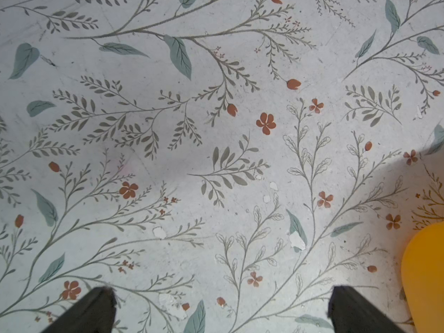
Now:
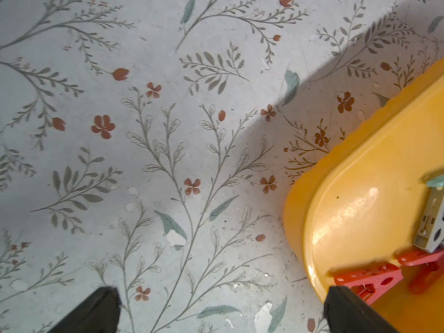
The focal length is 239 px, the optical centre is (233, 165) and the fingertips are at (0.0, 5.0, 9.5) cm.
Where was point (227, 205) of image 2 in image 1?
[350, 228]
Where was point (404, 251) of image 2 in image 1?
out of view
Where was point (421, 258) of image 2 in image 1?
out of view
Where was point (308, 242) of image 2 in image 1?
out of view
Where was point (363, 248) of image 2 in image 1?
out of view
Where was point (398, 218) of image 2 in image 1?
out of view
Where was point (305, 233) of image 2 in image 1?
out of view
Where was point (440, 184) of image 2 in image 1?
out of view
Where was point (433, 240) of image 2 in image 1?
out of view
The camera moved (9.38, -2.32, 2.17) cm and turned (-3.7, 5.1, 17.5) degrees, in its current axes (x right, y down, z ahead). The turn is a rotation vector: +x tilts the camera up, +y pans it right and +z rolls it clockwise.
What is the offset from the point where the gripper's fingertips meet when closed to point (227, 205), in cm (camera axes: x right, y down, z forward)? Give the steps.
In image 1: (350, 228)
Lens distortion: small
Without the rotation = (350, 228) rotated by (3.7, -5.1, -17.5) degrees = (334, 177)
Shift in x = 334 - 227 = 107 px
Pixels from centre = 334 - 233 = 101 px
Depth = (focal length * move right - pixels from centre * move ahead) / shift = (239 * 9.38 - 101 * 2.17) / 107 = (2241.82 - 219.17) / 107 = 2022.65 / 107 = 18.9 cm
Right of the camera ~ -0.4 cm
Down from the camera ~ 3.0 cm
From the fingertips = (right, down, depth) - fingertips = (-0.4, 3.0, 18.9) - (0.0, 5.0, 9.5) = (-0.4, -2.0, 9.4) cm
Would closing now pinch that exact spot? no
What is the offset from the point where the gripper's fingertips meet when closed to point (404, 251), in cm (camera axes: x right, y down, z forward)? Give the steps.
In image 1: out of view, so can't triangulate
Depth ~ 20.2 cm
Right of the camera ~ 14.6 cm
Down from the camera ~ 6.9 cm
From the fingertips = (right, down, depth) - fingertips = (14.6, 6.9, 20.2) - (0.0, 5.0, 9.5) = (14.6, 1.9, 10.7) cm
Would closing now pinch that exact spot? no
